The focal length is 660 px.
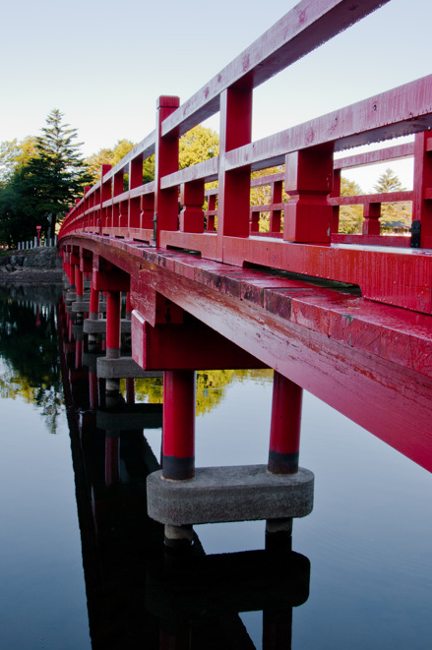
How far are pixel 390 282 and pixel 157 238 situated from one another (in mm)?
4463

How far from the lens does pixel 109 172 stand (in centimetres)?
1037

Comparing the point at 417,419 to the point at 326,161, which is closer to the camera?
the point at 417,419

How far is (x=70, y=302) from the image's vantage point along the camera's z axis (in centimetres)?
2819

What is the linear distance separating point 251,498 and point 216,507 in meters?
0.41

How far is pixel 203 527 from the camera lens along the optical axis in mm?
8765

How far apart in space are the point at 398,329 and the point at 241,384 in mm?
16673

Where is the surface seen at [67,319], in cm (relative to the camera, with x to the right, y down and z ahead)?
(-672, -27, 2955)

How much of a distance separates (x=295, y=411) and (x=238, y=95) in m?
4.42

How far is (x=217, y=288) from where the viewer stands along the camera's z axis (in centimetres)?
358

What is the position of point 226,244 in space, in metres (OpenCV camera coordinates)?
(0.06, -0.49, 3.96)

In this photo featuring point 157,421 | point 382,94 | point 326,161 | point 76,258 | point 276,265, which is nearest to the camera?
point 382,94

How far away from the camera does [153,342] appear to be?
6536 millimetres

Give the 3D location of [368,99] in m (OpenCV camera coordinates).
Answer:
(0.49, -0.72, 2.12)

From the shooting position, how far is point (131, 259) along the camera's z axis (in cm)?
760

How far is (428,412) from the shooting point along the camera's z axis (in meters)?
1.68

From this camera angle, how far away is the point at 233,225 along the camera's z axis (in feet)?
12.8

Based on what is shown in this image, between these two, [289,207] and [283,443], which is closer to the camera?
[289,207]

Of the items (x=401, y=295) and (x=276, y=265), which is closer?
(x=401, y=295)

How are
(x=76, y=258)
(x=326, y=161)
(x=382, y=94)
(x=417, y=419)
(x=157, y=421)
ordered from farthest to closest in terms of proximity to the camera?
(x=76, y=258) → (x=157, y=421) → (x=326, y=161) → (x=382, y=94) → (x=417, y=419)

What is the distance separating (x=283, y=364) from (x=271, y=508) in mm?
5097

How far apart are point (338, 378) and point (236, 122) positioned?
213 cm

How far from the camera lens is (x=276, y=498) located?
7413mm
